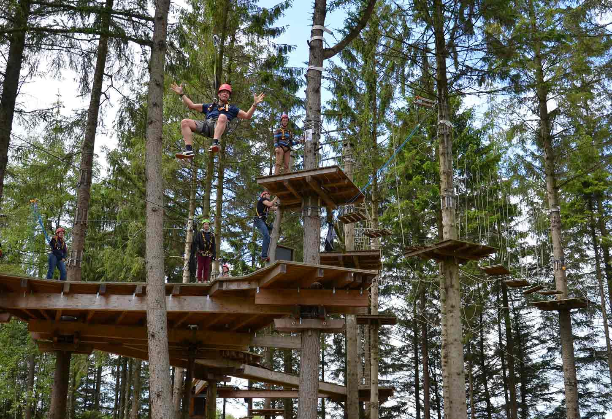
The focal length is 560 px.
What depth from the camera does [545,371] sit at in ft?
84.6

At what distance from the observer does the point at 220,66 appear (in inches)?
536

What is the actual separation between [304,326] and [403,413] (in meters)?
21.0

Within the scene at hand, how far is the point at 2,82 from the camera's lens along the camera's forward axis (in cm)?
1100

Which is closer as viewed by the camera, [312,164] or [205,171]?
[312,164]

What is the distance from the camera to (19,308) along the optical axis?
8.96m

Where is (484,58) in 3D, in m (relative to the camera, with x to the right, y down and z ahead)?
(3.78, -3.19, 11.74)

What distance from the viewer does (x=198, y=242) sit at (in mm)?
10750

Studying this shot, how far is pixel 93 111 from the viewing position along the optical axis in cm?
1253

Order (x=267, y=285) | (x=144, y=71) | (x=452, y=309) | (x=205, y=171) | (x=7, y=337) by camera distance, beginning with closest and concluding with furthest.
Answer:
1. (x=267, y=285)
2. (x=452, y=309)
3. (x=144, y=71)
4. (x=205, y=171)
5. (x=7, y=337)

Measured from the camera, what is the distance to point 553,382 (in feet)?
84.1

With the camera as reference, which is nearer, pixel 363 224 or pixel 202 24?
pixel 202 24

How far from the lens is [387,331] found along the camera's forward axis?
26.8 m

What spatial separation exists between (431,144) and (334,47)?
9.19 meters

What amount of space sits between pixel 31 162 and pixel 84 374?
806 cm

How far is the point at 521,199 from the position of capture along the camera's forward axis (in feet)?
56.1

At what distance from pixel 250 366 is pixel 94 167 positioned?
13.5 m

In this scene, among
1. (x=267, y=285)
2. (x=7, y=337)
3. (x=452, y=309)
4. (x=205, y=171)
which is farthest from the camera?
(x=7, y=337)

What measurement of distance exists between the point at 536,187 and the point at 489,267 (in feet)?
24.0

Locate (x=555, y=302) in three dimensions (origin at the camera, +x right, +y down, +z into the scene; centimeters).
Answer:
(615, 229, 1368)

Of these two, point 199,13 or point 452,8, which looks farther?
point 199,13

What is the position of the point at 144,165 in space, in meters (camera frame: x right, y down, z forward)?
(-4.32, -1.17, 14.83)

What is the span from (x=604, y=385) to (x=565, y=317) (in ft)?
43.0
